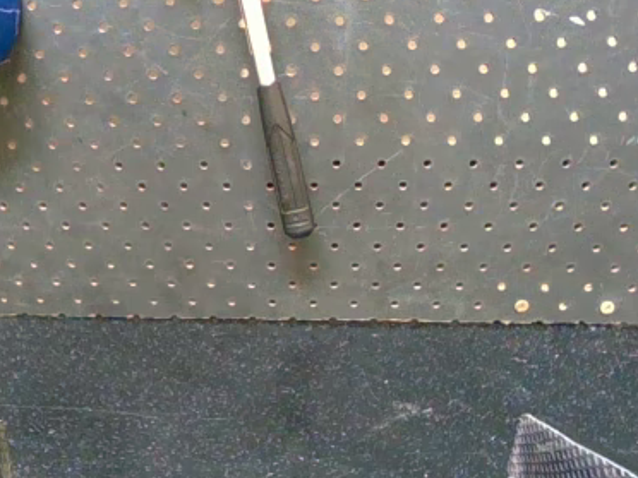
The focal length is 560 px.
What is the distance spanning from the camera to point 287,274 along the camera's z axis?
350 millimetres

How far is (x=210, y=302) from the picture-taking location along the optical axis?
356 millimetres

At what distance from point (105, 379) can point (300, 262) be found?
13.5 cm

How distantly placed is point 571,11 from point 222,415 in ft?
0.899

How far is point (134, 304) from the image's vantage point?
14.04 inches

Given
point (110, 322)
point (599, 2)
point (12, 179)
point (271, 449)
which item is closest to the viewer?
point (271, 449)

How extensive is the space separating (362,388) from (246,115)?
16.6 cm

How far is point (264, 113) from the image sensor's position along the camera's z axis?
1.018 ft

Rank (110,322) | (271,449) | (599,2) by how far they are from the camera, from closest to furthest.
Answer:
1. (271,449)
2. (599,2)
3. (110,322)

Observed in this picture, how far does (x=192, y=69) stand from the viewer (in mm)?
304

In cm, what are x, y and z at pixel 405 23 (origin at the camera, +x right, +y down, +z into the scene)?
(4.4, -11.1, 29.8)

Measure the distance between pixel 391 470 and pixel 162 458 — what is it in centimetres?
11.2

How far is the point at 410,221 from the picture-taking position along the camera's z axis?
1.109 ft

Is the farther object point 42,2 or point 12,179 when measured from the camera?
point 12,179

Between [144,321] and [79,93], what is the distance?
148 millimetres

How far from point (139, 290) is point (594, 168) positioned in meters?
0.278

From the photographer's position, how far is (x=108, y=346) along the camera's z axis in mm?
336

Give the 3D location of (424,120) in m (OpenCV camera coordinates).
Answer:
(0.057, -0.065, 0.317)

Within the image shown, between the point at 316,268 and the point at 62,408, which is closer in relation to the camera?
the point at 62,408

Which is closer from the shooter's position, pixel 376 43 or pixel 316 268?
pixel 376 43

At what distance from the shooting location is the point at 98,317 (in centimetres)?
36.0

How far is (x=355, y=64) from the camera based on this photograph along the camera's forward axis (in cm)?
30.5

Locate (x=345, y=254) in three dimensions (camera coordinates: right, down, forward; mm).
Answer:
(15, 10, 345)
